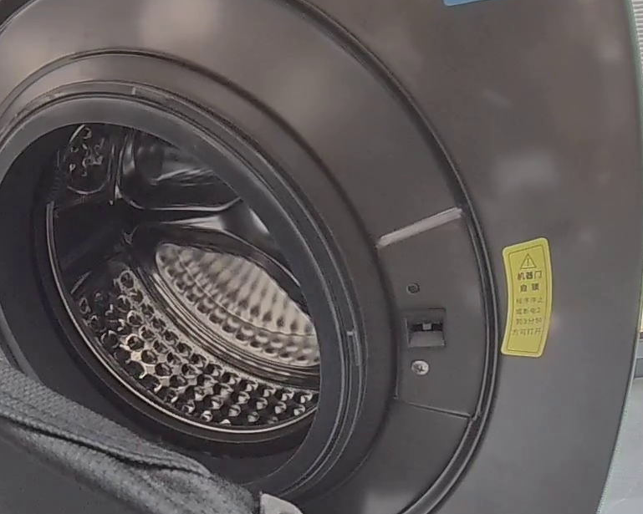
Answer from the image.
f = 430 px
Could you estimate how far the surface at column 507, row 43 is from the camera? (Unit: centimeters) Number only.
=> 15.6
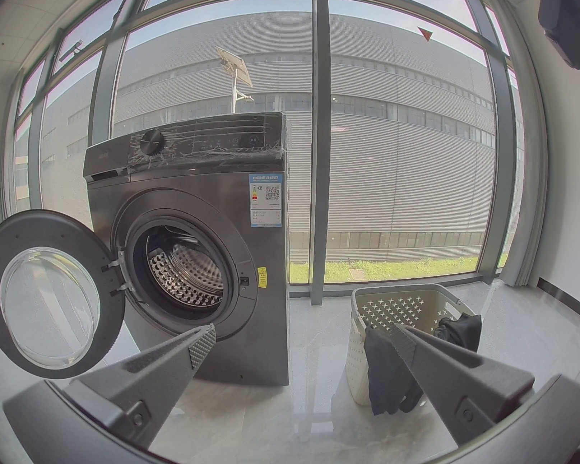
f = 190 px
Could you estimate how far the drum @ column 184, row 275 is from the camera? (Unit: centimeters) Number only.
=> 62.7
